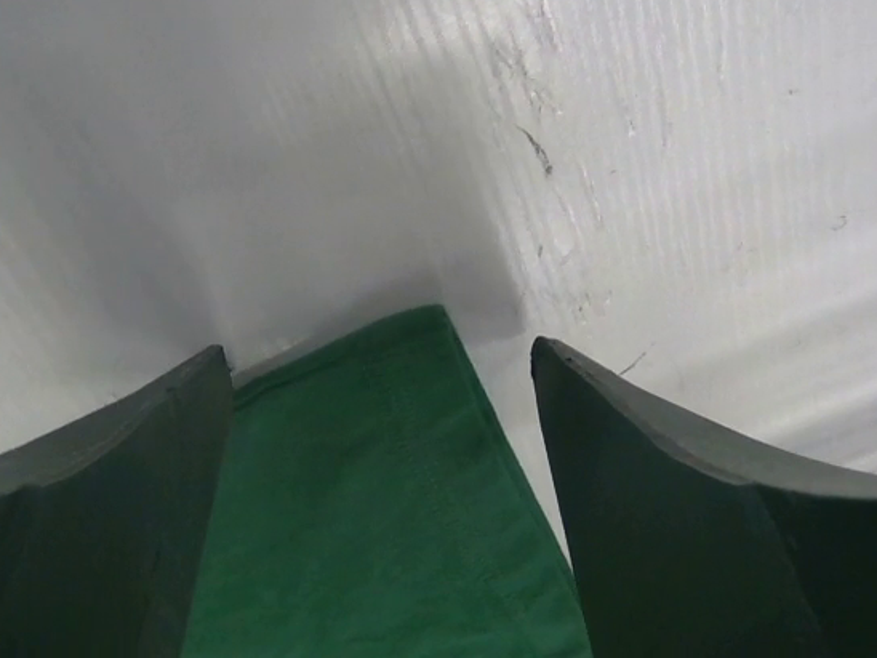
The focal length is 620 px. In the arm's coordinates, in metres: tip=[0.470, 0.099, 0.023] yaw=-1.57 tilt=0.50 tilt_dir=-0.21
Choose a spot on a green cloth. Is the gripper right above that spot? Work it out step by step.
Green cloth: at (380, 529)
Going straight down, the gripper lands at: (381, 344)
Offset right in the picture ≈ 0.000 m
Offset up in the picture ≈ -0.063 m
Picture right, in the arm's axes = (cos(yaw), sin(yaw)) = (cos(-1.57), sin(-1.57)) = (0.001, -1.000)
Picture up, in the arm's axes = (-sin(yaw), cos(yaw)) = (1.000, 0.001)
Move = offset right × picture right + offset up × picture up = 0.000 × (0.001, -1.000) + (-0.063) × (1.000, 0.001) = (-0.063, 0.000) m
Target = tip + move = (0.470, 0.099) + (-0.063, 0.000) = (0.407, 0.099) m
Distance to move = √((-0.063)² + 0.000²) = 0.063 m
Lined up (within 0.02 m)? 0.063 ≥ 0.02, so no
